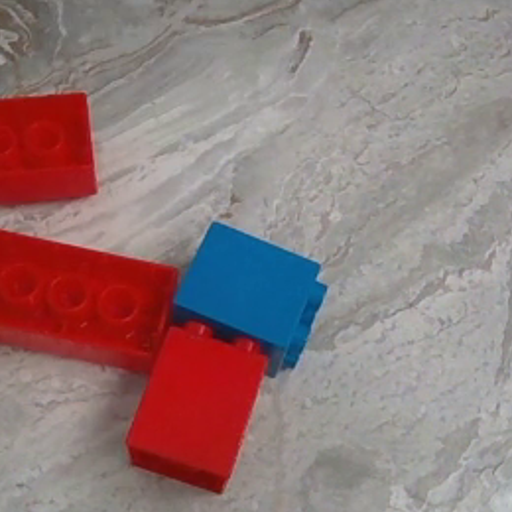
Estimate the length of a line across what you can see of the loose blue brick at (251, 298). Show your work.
Physical size ≈ 4.4 cm
Edges: (188, 266), (311, 328)
Apparent size = sqrt((311 - 188)^2 + (328 - 266)^2) = 138 px
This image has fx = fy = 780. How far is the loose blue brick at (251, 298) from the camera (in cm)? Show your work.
Distance from the camera = focal length * physical size / apparent size = 780 * 4.4 / 138 = 24.9 cm
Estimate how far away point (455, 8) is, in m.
0.35
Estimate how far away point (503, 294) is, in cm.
29.0
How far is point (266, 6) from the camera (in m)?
0.33
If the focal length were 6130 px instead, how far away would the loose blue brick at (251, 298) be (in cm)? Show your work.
Distance from the camera = focal length * physical size / apparent size = 6130 * 4.4 / 138 = 195.4 cm
